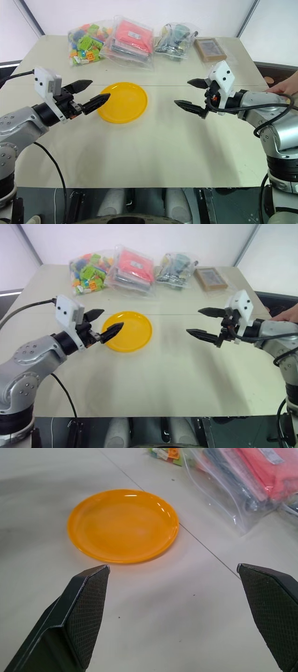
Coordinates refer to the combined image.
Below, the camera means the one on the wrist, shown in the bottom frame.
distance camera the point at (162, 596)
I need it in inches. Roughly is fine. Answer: The depth is 10 in.
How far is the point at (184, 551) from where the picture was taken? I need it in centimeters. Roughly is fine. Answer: The depth is 32 cm.
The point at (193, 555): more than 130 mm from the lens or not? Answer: yes
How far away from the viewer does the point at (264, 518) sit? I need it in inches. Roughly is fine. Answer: Its depth is about 15 in.
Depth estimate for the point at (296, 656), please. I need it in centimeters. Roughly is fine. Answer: I'd estimate 6 cm.
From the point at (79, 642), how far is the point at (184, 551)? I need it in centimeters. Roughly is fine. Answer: They're about 27 cm apart.
